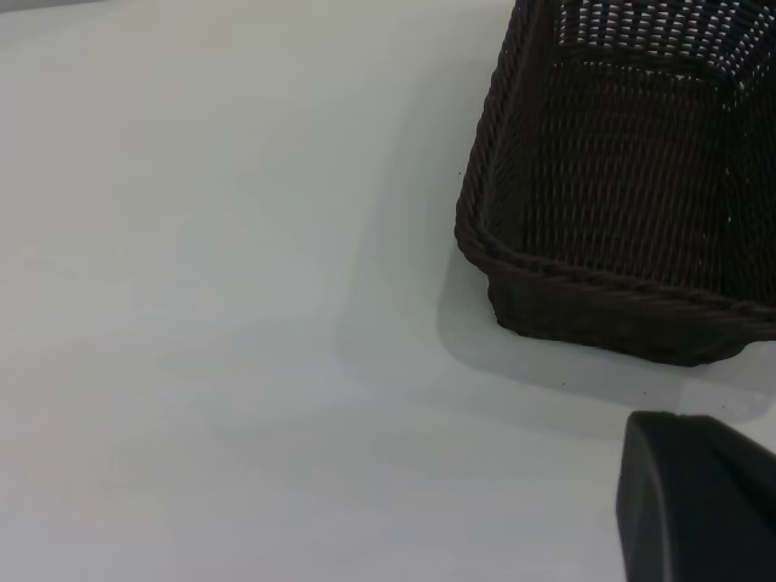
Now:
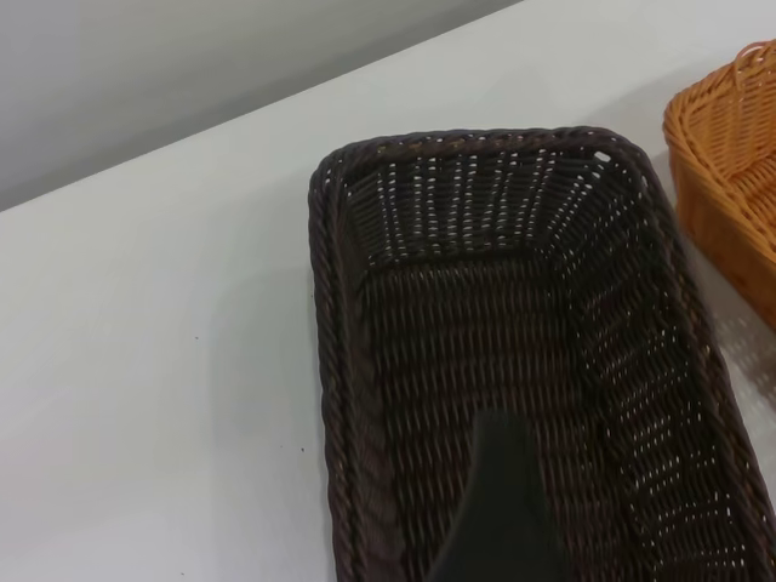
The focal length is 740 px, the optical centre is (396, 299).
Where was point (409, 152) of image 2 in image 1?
out of view
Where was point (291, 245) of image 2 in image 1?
[500, 44]
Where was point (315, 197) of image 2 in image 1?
out of view
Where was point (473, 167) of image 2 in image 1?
out of view
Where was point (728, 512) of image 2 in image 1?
out of view
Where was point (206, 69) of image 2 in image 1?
out of view
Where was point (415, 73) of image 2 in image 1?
out of view
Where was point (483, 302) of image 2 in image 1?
[649, 107]
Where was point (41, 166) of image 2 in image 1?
out of view
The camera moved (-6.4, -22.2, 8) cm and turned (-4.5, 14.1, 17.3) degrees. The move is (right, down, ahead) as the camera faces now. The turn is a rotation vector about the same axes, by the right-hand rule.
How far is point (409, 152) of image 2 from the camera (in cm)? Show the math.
Match in image 1: out of view, so can't triangulate
Depth by eye ≈ 43.9 cm
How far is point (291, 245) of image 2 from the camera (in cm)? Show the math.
Match in image 1: (500, 44)
Lens distortion: small
Without the rotation = (500, 44) rotated by (4.5, -14.1, -17.3) degrees = (227, -17)
Parallax in y = -17 − 245 = -262 px
Pixels from centre = -17 − 299 = -316 px
Depth = (focal length × move down − pixels from centre × move ahead) / parallax = (740 × (-22.2) − (-316) × 8) / (-262) = (-16428 − (-2528)) / (-262) = -13900 / (-262) = 53.1 cm
